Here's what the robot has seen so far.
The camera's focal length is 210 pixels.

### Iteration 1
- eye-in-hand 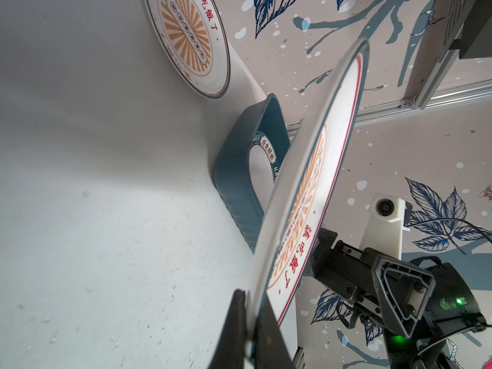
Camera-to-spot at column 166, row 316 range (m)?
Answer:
approx. 0.229 m
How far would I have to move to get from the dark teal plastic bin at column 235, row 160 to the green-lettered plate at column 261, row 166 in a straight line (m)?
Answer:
approx. 0.161 m
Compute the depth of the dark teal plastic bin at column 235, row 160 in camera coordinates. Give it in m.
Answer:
approx. 0.291 m

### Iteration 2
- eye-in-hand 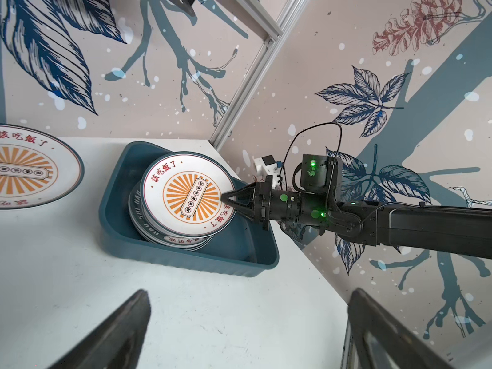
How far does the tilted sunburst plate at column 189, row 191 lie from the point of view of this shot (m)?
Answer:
approx. 0.415 m
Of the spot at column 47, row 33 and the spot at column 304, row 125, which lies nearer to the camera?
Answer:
the spot at column 47, row 33
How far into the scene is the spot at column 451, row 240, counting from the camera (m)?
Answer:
approx. 0.265 m
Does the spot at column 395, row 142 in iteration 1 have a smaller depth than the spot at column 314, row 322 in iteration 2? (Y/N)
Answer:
N

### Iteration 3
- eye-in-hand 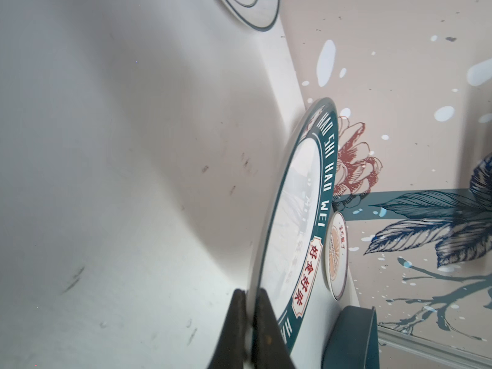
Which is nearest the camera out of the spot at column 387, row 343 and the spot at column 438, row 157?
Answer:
the spot at column 438, row 157
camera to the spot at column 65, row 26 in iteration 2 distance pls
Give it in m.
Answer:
approx. 0.345 m
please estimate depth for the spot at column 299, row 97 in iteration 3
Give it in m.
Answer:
approx. 0.358 m
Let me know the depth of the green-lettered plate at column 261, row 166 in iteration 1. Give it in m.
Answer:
approx. 0.445 m
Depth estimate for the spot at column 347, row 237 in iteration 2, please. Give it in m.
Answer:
approx. 0.328 m
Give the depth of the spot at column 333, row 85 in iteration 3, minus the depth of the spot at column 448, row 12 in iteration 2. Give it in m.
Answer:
-0.085 m
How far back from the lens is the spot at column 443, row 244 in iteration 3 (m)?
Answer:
approx. 0.475 m
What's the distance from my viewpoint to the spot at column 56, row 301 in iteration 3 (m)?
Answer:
approx. 0.102 m
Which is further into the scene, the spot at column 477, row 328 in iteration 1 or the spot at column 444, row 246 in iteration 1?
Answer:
the spot at column 444, row 246 in iteration 1
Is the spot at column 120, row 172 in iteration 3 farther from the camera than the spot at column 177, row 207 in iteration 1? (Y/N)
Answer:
N
